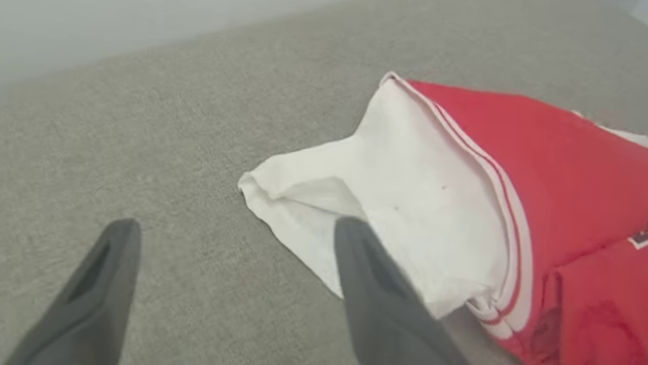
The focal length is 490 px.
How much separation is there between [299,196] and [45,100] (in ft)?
0.61

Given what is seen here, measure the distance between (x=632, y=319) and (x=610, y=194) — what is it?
0.224 ft

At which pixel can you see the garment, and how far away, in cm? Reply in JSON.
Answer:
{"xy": [581, 185], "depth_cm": 25.0}

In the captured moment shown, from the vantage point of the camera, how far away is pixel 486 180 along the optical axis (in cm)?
24.6

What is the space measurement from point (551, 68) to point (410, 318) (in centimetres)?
40.1

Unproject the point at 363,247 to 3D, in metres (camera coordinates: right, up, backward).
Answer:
(0.007, -0.012, -0.095)

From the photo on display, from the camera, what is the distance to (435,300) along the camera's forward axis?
8.10 inches

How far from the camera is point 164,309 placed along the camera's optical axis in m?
0.21

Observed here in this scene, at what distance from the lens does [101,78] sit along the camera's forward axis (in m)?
0.33

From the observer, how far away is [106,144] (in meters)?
0.28

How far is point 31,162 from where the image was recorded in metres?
0.26

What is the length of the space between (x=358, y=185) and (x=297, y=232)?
0.131ft

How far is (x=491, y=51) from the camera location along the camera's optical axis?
0.43m

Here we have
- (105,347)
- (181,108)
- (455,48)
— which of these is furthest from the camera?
(455,48)

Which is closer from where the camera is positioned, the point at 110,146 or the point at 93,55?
the point at 110,146

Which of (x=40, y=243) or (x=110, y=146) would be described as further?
(x=110, y=146)

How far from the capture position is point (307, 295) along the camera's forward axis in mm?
232

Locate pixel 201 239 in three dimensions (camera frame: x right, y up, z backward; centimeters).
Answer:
(-6.2, -2.9, -24.1)
